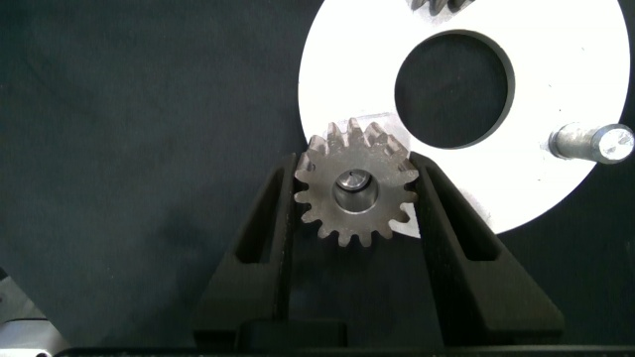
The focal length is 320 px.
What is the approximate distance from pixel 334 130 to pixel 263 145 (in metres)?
0.059

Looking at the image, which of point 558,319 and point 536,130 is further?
point 536,130

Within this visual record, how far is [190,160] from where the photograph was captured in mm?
167

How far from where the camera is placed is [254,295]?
0.227 ft

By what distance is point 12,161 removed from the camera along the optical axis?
0.182 metres

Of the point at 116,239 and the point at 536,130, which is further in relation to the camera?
the point at 116,239

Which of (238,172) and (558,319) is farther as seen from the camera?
(238,172)

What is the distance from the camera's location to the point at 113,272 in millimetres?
188

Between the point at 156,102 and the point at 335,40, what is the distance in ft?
0.315

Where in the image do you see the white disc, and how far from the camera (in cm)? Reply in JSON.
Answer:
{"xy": [554, 125], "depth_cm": 13.6}

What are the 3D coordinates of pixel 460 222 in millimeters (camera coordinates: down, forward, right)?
(12, 91, 39)

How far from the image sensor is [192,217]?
0.174m

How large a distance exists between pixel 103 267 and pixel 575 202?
0.252 m

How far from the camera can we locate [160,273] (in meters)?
0.184

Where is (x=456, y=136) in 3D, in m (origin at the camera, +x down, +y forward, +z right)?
(-0.019, 0.147, 0.062)

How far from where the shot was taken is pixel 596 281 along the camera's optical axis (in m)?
0.153

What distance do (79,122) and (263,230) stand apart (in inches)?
5.70

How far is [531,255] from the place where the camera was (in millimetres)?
154
